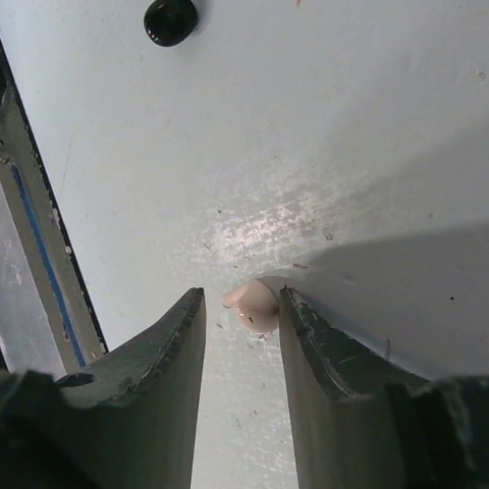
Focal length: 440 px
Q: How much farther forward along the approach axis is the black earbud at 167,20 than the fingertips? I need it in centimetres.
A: 6.8 centimetres
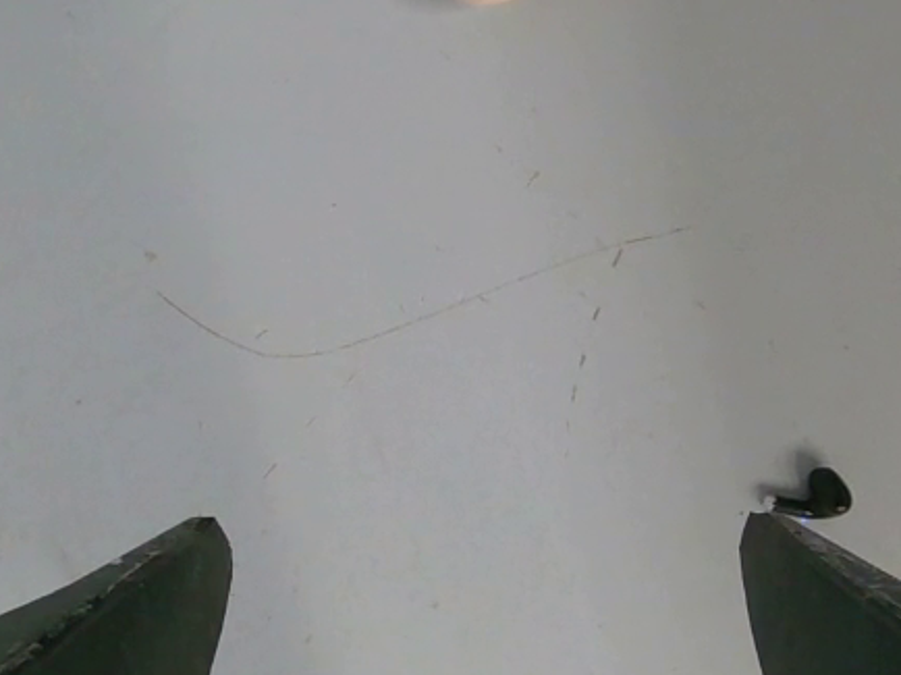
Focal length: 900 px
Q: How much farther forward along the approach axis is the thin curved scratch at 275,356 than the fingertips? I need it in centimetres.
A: 9.6 centimetres
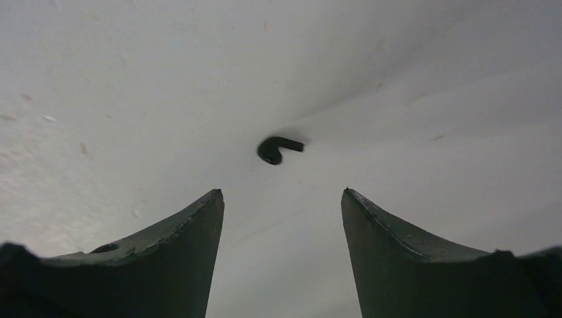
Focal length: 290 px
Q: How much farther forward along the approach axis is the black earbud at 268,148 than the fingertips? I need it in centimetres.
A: 3.9 centimetres
